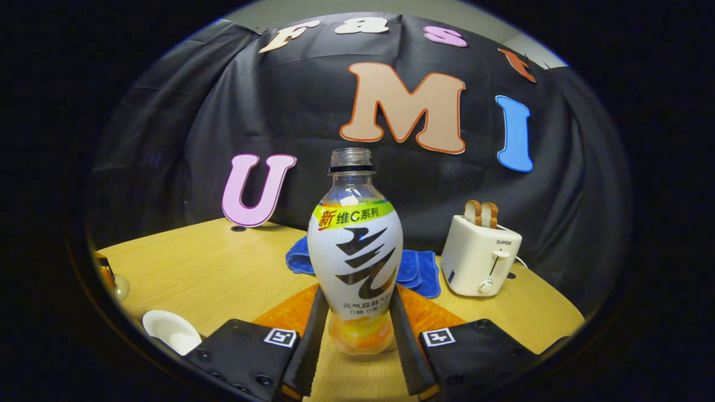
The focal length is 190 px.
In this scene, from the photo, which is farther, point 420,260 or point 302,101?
point 302,101

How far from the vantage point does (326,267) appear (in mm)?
90

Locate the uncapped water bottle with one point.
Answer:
(355, 248)

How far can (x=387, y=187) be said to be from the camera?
1.701 feet

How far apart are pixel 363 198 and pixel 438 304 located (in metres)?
0.309

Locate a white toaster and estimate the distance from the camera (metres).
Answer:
(480, 257), 0.260 metres

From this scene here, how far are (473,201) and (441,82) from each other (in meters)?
0.448

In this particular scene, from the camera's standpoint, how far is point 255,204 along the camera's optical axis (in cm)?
58.9

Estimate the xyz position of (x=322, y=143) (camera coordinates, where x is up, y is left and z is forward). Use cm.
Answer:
(20.4, 10.9, 53.9)

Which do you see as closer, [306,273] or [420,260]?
[306,273]

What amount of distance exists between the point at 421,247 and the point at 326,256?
502 millimetres

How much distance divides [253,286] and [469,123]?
710mm

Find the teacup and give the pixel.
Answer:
(169,333)

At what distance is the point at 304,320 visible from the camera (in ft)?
0.265

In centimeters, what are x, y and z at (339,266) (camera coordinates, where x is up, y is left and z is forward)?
(-3.7, 0.9, 8.6)

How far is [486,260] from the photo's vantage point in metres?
0.253

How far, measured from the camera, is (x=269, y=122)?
1.740ft

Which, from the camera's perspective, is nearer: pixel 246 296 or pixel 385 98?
pixel 246 296

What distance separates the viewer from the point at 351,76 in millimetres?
476

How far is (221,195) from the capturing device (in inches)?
22.07
